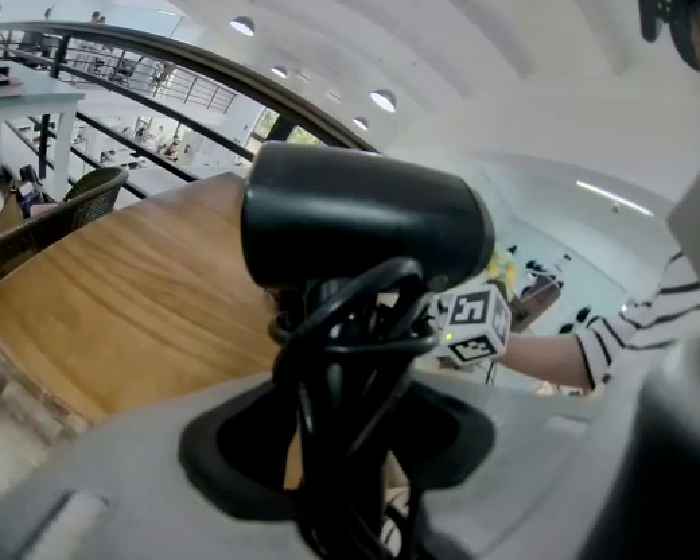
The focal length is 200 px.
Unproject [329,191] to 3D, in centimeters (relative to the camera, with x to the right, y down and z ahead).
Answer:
(-0.8, -3.4, 7.3)

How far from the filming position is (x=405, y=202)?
79 millimetres

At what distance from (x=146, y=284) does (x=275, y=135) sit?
580mm

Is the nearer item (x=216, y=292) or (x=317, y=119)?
(x=216, y=292)

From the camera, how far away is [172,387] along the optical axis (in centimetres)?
12.6

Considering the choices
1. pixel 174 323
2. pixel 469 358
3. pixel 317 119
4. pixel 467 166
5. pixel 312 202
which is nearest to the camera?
pixel 312 202

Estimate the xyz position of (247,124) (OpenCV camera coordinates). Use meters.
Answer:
(-2.770, -4.341, 4.306)

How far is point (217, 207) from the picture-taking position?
0.341 meters

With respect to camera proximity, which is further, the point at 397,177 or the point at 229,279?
the point at 229,279

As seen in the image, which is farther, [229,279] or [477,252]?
[229,279]

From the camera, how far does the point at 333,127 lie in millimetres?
525

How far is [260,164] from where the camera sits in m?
0.071

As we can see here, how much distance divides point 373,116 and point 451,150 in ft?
8.686

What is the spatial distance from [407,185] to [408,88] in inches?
213.00

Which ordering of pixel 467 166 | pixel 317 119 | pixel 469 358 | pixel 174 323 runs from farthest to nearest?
pixel 467 166
pixel 317 119
pixel 469 358
pixel 174 323

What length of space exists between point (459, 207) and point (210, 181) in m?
0.537

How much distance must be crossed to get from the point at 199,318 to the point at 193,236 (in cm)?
14.8

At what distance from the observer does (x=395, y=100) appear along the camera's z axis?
3.000 meters

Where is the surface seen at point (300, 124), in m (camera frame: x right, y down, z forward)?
(-0.140, -0.474, 0.509)

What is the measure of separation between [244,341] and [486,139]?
11.601 ft

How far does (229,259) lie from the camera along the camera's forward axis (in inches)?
10.90

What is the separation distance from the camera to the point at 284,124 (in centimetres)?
50.4

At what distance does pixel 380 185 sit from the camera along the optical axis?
0.078 meters
